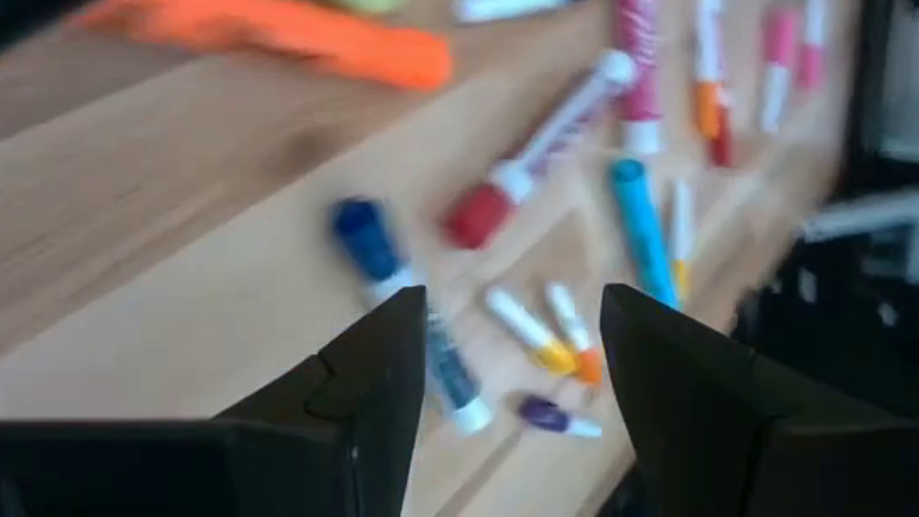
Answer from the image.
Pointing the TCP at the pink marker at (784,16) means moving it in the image up.
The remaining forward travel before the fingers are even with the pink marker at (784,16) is 31.2 cm.
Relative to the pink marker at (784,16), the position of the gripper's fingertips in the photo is lower.
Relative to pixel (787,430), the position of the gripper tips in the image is higher.
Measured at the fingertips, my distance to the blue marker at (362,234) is 8.0 cm.
